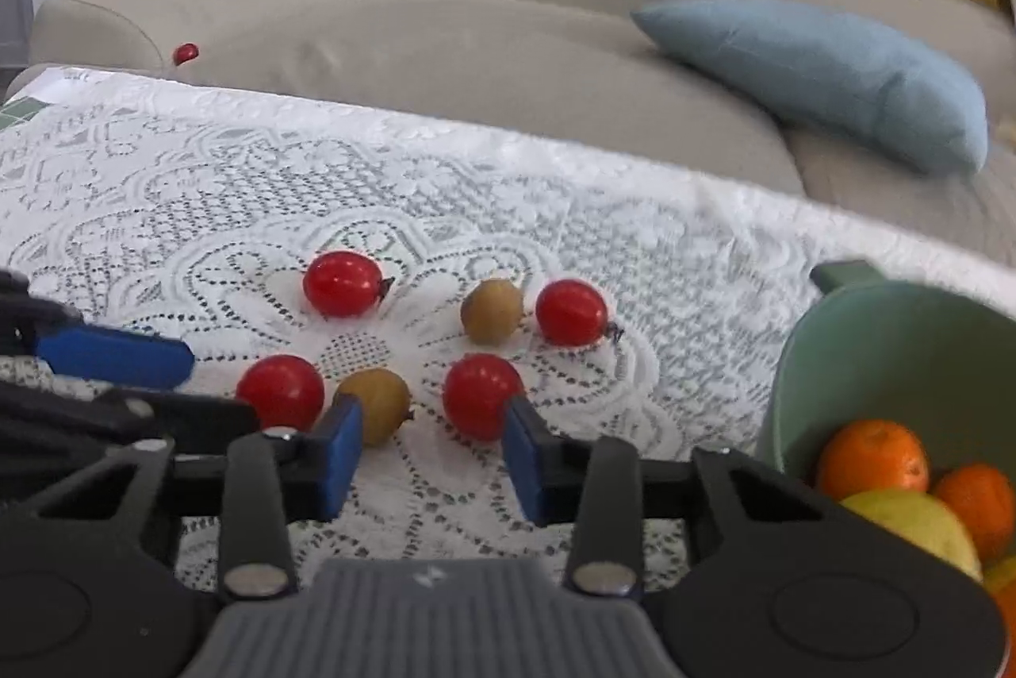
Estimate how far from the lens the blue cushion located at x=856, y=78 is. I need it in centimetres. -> 48.1 cm
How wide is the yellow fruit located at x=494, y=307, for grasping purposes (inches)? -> 1.1 in
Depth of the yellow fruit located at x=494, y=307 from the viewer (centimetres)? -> 24.2 cm
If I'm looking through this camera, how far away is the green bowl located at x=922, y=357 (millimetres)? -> 163 mm
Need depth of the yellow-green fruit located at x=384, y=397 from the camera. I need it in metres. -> 0.197 m
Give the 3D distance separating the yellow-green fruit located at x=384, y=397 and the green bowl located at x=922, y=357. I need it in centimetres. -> 20.1 cm
